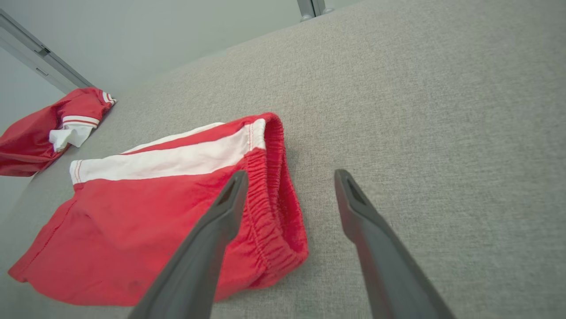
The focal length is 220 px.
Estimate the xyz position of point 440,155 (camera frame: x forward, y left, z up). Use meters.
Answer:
(0.148, -0.109, 0.002)

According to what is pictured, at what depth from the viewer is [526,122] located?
0.14 meters

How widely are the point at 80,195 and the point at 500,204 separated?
1.298 ft

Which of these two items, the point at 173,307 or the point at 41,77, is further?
the point at 41,77

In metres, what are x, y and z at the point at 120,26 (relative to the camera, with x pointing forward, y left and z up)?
(0.714, 0.550, 0.450)

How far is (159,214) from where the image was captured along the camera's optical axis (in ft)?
0.61

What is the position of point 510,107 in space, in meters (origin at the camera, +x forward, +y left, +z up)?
(0.147, -0.162, 0.036)

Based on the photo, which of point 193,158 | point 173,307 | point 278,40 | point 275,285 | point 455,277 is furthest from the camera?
point 278,40

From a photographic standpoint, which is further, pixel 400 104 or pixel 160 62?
pixel 160 62

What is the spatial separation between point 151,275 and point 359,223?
17.2cm

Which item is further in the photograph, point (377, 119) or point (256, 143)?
point (377, 119)

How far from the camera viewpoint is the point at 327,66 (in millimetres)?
240

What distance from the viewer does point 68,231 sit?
233mm

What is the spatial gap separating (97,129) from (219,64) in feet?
0.89

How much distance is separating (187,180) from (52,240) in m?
0.20

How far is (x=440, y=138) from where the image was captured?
0.505ft

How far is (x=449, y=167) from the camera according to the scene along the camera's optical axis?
142 mm

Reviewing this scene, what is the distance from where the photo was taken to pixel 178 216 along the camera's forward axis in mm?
177

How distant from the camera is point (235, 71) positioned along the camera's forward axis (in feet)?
1.04

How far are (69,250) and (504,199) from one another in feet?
1.23

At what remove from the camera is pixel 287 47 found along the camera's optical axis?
0.990 ft

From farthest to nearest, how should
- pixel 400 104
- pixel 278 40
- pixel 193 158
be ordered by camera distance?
1. pixel 278 40
2. pixel 193 158
3. pixel 400 104
